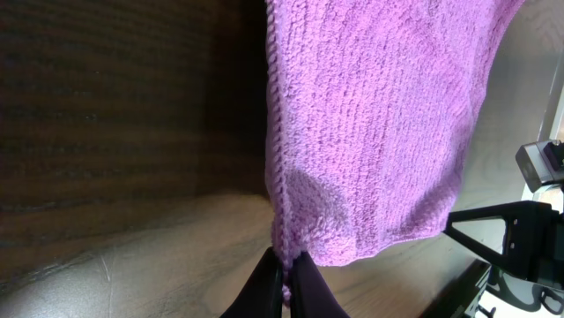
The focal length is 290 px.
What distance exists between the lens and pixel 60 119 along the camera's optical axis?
75mm

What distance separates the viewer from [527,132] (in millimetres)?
600

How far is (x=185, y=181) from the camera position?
0.103 m

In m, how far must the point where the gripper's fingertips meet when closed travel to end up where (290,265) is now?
0.013

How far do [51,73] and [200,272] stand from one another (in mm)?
84

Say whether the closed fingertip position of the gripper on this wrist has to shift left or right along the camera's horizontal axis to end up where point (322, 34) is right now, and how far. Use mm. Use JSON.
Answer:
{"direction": "right", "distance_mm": 19}

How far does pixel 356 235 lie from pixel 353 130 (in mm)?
66

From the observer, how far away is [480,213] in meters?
0.260

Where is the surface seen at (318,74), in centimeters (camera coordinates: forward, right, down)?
(13.2, 1.6, -3.9)

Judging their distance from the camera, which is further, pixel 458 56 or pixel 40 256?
pixel 458 56

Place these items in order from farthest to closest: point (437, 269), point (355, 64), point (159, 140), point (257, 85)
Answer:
point (437, 269), point (355, 64), point (257, 85), point (159, 140)

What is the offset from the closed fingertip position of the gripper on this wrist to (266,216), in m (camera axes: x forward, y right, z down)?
(0.038, -0.007, -0.007)

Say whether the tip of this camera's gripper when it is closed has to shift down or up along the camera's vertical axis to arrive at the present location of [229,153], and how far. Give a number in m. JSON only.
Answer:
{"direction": "up", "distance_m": 0.036}

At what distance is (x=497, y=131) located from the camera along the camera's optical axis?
416mm

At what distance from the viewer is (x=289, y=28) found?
0.116m

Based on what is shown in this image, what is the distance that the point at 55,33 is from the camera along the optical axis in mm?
71

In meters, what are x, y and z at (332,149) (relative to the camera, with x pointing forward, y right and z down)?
(0.150, 0.025, -0.005)

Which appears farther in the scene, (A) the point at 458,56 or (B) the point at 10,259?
(A) the point at 458,56

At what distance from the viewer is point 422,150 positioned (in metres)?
0.221

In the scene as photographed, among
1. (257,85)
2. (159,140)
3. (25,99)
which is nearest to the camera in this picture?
(25,99)

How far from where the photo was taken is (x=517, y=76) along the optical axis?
43.4 cm

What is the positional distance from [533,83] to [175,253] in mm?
686

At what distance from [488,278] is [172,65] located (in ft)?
1.993

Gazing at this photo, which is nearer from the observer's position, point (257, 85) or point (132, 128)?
point (132, 128)

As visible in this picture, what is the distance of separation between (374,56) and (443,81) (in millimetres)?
94

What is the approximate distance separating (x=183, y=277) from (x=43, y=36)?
8.9cm

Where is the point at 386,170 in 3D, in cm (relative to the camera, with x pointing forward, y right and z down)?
(19.2, 6.9, 0.7)
